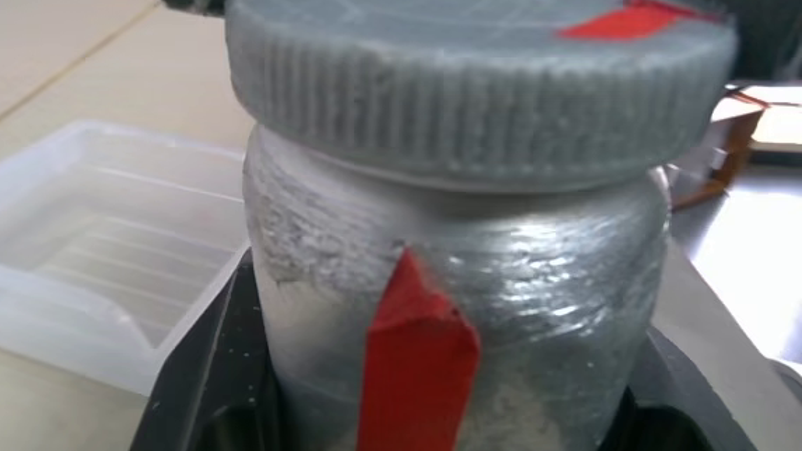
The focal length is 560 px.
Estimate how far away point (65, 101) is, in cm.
34.3
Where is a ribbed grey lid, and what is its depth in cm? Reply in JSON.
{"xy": [412, 60], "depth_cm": 4.7}
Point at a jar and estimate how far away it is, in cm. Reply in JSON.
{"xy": [427, 102], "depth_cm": 4.7}
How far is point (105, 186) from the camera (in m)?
0.23
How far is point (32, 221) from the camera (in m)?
0.21
